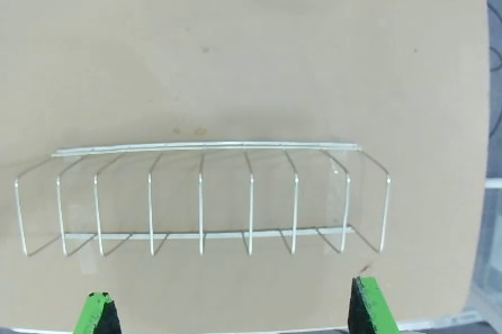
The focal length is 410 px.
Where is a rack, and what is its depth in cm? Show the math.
Pixel: (263, 163)
Opposite edges: (202, 142), (203, 254)
Size in the image = √((203 − 202)² + (254 − 142)²) = 112 px
Real size ≈ 11.4 cm
Distance = focal length × real size ÷ size in the image = 410 × 11.4 ÷ 112 = 41.7 cm
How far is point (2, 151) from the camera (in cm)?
37.7
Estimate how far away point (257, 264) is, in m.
0.421
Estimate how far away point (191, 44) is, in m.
0.363
